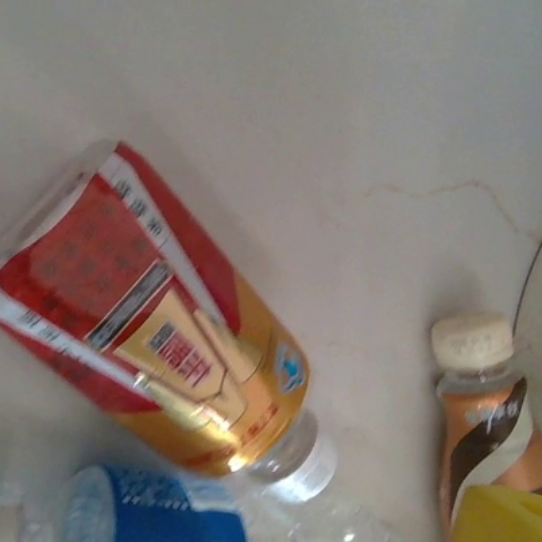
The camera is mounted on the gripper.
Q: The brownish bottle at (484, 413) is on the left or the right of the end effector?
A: Right for the brownish bottle at (484, 413).
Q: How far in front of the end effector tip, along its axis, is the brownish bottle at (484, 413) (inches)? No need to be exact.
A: 5 inches along the approach axis.
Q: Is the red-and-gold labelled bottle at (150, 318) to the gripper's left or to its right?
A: For the red-and-gold labelled bottle at (150, 318), it's left.
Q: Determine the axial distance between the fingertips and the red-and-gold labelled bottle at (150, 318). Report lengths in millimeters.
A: The red-and-gold labelled bottle at (150, 318): 50 millimeters.
